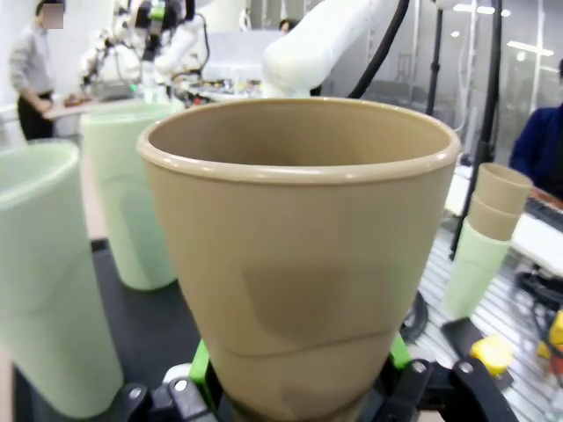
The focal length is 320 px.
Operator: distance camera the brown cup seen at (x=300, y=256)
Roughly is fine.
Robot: 0.05 meters.
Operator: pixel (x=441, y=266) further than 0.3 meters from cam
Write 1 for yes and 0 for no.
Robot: 1
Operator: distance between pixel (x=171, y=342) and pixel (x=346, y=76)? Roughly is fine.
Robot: 3.69 meters.
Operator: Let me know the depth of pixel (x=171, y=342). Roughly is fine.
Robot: 0.23 meters.
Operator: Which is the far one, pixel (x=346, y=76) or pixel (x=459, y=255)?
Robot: Pixel (x=346, y=76).
